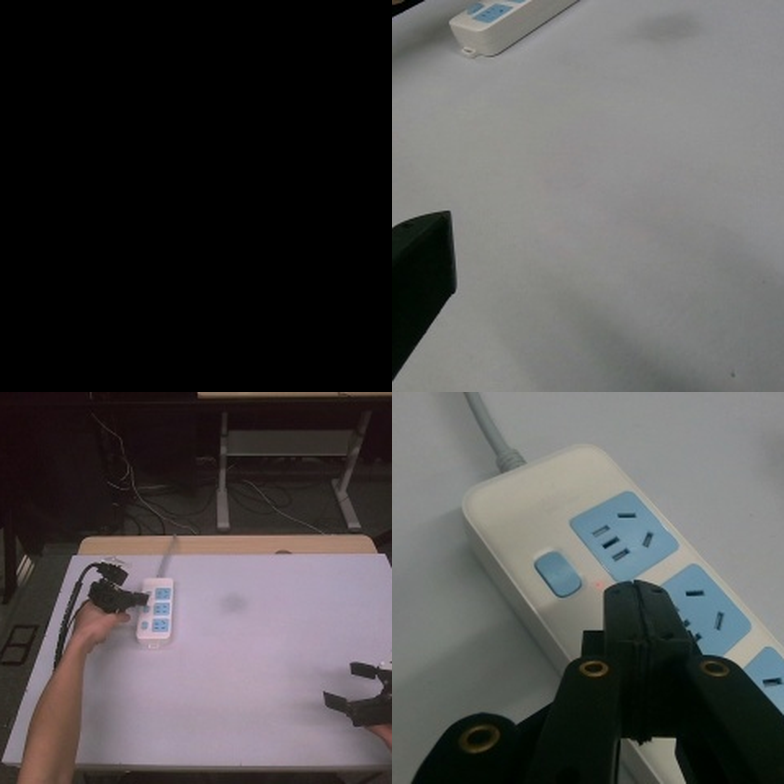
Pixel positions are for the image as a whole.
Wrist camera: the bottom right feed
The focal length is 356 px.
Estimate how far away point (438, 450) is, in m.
0.178
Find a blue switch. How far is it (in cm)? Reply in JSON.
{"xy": [556, 572], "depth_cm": 13.0}
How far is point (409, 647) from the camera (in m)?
0.136
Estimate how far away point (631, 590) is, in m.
0.101
